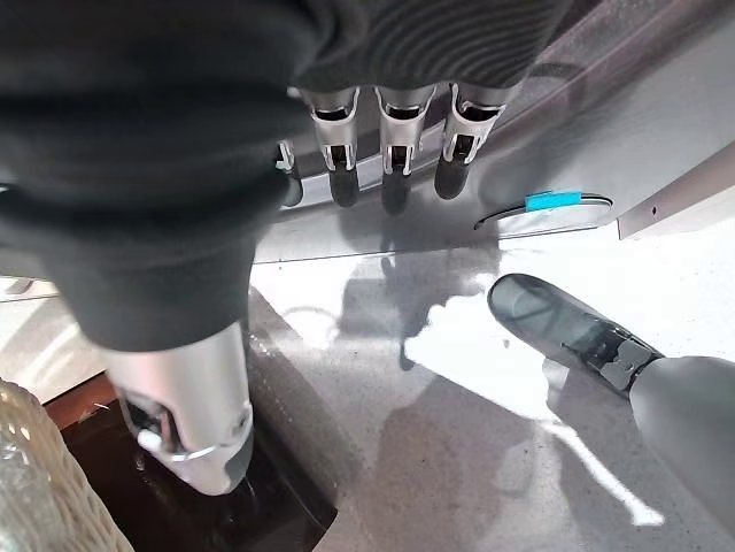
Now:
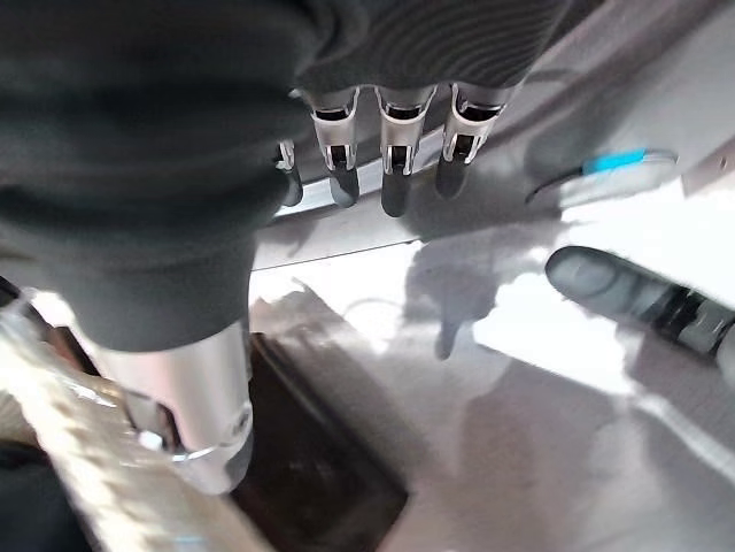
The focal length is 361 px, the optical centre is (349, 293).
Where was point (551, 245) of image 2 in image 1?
[497, 271]
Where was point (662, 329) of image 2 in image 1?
[587, 363]
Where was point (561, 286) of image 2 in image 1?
[500, 314]
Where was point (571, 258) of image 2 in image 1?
[515, 285]
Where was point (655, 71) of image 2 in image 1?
[595, 121]
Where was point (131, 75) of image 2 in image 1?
on the gripper
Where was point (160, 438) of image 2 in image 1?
on the gripper
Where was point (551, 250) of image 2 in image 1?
[497, 275]
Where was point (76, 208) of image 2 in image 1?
on the gripper
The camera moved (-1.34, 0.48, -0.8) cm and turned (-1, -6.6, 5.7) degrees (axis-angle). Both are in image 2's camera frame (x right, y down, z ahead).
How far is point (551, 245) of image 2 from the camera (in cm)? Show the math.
In image 1: (497, 271)
Lens distortion: small
Corrected for the turn = (497, 271) rotated by (1, 6.6, -5.7) degrees = (545, 246)
Shift in x = 545 - 551 = -6 px, too small to triangulate
Depth ≈ 43.5 cm
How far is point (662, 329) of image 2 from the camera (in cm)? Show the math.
In image 1: (587, 363)
Lens distortion: small
Corrected for the turn = (587, 363) rotated by (1, 6.6, -5.7) degrees = (657, 334)
Shift in x = 657 - 662 = -5 px, too small to triangulate
Depth ≈ 34.9 cm
